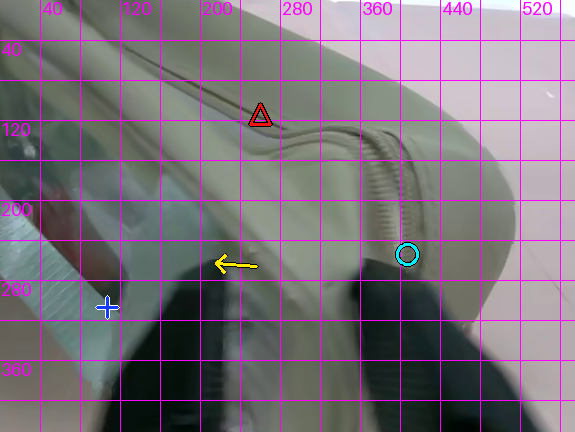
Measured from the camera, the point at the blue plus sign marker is 16.4 cm away.
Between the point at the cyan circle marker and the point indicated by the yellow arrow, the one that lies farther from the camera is the point at the cyan circle marker.
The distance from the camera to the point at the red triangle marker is 13.8 cm.
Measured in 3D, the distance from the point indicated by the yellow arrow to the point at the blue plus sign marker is 8.8 cm.
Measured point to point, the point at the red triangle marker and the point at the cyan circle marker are 5.7 cm apart.
